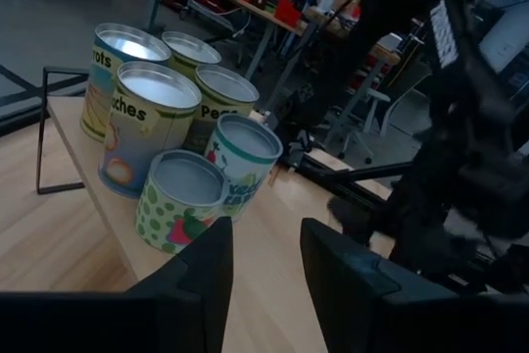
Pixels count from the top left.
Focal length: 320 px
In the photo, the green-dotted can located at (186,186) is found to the left of the gripper.
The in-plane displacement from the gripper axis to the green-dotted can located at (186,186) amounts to 0.053 meters left and 0.033 meters down.
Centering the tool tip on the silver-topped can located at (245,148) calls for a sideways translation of 0.008 meters left.
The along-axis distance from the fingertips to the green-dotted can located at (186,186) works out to 0.130 meters.
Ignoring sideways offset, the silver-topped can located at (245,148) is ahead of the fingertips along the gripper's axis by 0.166 meters.
